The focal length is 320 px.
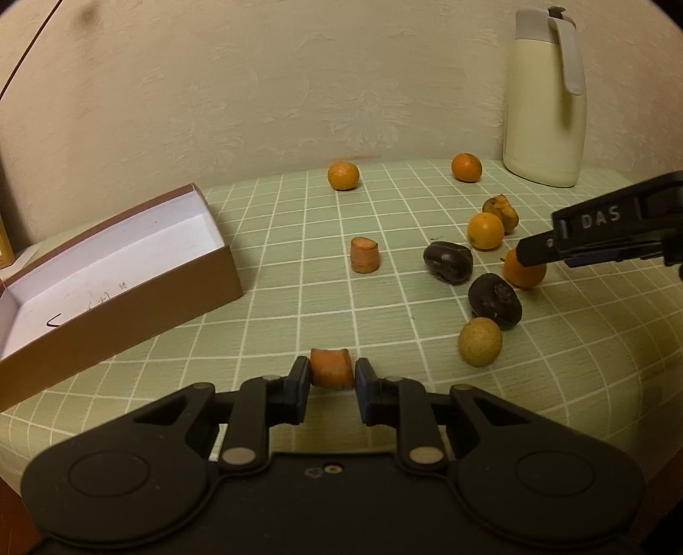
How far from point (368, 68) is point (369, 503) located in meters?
0.503

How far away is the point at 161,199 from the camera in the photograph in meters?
0.350

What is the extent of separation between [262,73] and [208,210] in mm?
259

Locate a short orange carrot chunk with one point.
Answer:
[331, 372]

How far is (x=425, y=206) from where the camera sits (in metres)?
0.334

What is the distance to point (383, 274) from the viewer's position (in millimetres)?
249

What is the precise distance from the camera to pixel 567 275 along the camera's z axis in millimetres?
222

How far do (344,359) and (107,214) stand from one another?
585 mm

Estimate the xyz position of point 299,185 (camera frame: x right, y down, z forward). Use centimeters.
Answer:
(-4.8, -14.1, 41.6)

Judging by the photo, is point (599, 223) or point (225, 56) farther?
point (225, 56)

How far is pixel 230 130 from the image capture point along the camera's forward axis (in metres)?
0.435

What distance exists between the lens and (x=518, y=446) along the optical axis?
0.057 m

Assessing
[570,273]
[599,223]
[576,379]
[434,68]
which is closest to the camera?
[599,223]

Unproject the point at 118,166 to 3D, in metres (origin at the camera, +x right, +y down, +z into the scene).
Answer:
(-0.385, -0.220, 0.439)

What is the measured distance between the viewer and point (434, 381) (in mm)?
166

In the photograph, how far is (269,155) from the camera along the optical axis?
46.7 centimetres

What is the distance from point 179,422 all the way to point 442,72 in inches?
20.99

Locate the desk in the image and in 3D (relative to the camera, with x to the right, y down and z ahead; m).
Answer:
[278,273], at (-0.047, -0.013, 0.264)
